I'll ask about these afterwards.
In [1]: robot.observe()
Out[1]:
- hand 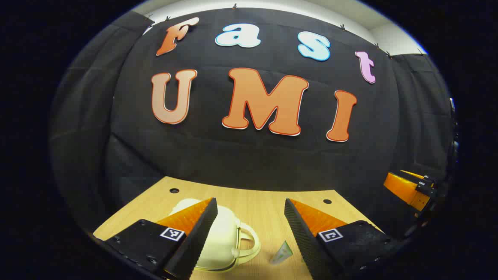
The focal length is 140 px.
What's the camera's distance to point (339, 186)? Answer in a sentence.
Along the camera's viewing axis, point (339, 186) is 30.1 inches out.
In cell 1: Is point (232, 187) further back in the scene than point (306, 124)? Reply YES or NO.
YES.
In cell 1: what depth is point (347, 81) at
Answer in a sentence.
Measured from the camera, point (347, 81) is 21.4 inches away.
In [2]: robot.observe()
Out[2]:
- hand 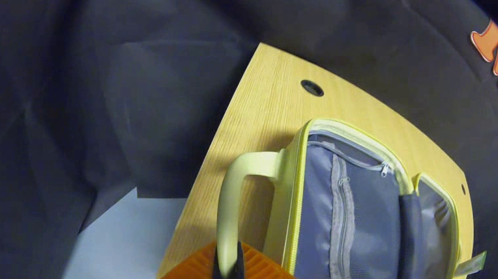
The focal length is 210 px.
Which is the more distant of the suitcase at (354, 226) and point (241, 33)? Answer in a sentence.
Of the suitcase at (354, 226) and point (241, 33), the more remote from the camera is point (241, 33).
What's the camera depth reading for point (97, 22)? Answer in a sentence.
Measured from the camera, point (97, 22) is 12.6 inches away.
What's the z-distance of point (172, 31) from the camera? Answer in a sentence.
The depth of point (172, 31) is 16.5 inches.
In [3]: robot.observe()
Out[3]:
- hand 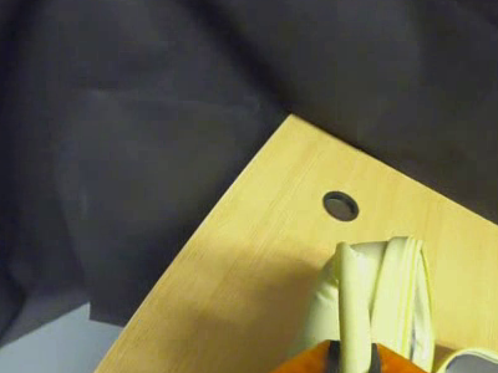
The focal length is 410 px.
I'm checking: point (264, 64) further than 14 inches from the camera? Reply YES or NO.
YES.
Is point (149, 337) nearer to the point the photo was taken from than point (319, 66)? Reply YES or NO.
YES.
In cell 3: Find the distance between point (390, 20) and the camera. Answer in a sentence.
From where the picture was taken, point (390, 20) is about 17.9 inches away.
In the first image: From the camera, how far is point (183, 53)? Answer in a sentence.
Point (183, 53) has a depth from the camera of 20.8 inches.
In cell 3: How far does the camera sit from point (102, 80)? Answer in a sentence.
The estimated depth of point (102, 80) from the camera is 27.1 inches.
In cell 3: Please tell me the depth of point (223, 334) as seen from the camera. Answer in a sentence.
The image puts point (223, 334) at a depth of 16.1 inches.
